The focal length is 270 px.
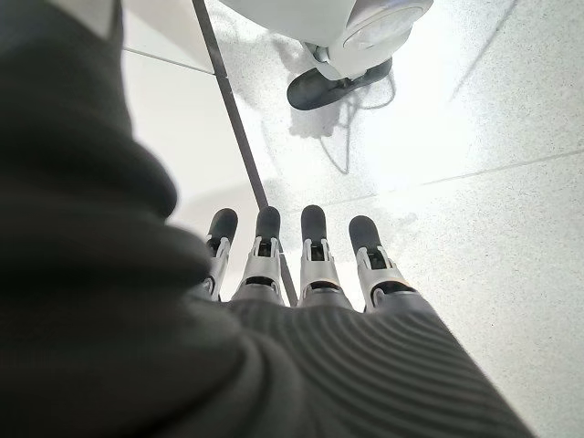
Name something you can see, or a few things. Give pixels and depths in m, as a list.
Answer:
- speckled grey floor (474, 182): 0.493 m

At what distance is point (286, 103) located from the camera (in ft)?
1.795

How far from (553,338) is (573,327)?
42 millimetres

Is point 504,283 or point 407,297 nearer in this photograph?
point 407,297

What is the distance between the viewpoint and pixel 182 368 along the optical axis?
0.160 feet

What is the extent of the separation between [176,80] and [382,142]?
379 mm

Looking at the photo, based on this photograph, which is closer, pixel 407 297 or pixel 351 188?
pixel 407 297

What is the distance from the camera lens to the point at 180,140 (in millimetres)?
363

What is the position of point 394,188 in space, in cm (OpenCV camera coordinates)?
(25.1, -6.9, 53.9)

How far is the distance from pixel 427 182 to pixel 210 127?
1.360 feet

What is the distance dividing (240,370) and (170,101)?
1.270 feet

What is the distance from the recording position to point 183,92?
39.7cm

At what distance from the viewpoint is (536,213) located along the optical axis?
47.3 centimetres

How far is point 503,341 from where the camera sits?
21.84 inches

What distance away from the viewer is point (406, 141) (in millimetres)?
509

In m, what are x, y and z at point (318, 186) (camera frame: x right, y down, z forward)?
(0.108, -0.078, 0.581)

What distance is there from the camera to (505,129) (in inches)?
17.81

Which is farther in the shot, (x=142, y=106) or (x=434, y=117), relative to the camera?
(x=434, y=117)
